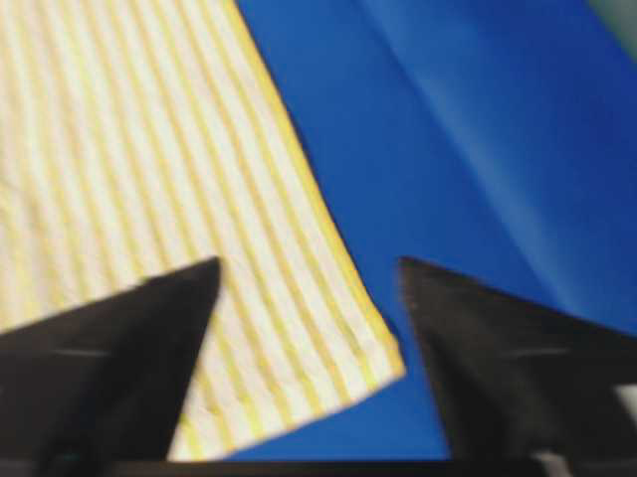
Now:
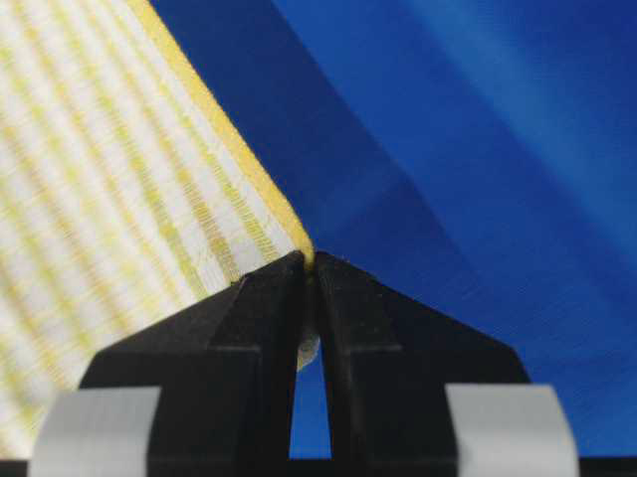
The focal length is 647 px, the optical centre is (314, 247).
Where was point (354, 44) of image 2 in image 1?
[430, 199]
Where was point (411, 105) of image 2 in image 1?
[465, 247]
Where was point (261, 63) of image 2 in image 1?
[361, 200]
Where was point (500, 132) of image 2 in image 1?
[527, 276]
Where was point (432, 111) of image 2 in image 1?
[480, 254]
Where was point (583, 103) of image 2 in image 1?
[589, 266]
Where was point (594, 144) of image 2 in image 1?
[594, 296]
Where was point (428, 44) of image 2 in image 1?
[482, 207]
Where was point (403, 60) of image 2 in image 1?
[463, 215]
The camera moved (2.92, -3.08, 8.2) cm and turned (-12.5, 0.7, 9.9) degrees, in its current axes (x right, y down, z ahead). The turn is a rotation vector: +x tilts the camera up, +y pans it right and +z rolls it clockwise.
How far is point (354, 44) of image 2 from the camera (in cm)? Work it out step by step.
Match in image 1: (430, 199)
Lens distortion: small
Without the rotation = (430, 199) rotated by (12.5, -0.7, -9.9) degrees = (404, 34)
Shift in x = 404 - 354 = 50 px
Pixels from centre = 404 - 314 = 90 px
Depth = (focal length * move right - pixels from centre * move ahead) / shift = (647 * 2.92 - 90 * 8.2) / 50 = (1889.24 - 738) / 50 = 1151.24 / 50 = 23.0 cm
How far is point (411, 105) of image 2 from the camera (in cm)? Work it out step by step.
Match in image 1: (465, 247)
Lens distortion: small
Without the rotation = (465, 247) rotated by (12.5, -0.7, -9.9) degrees = (446, 78)
Shift in x = 446 - 411 = 35 px
Pixels from centre = 446 - 314 = 132 px
Depth = (focal length * move right - pixels from centre * move ahead) / shift = (647 * 2.92 - 132 * 8.2) / 35 = (1889.24 - 1082.4) / 35 = 806.84 / 35 = 23.1 cm
